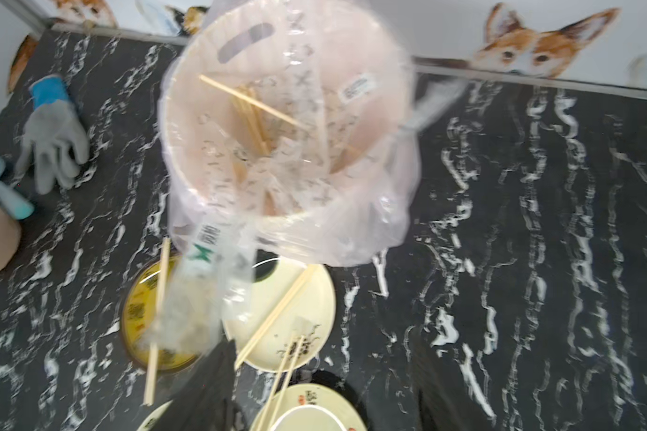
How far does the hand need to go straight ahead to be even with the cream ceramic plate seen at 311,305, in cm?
24.5
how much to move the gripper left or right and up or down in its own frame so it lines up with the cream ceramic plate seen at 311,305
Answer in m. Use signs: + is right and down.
(-0.025, 0.244)
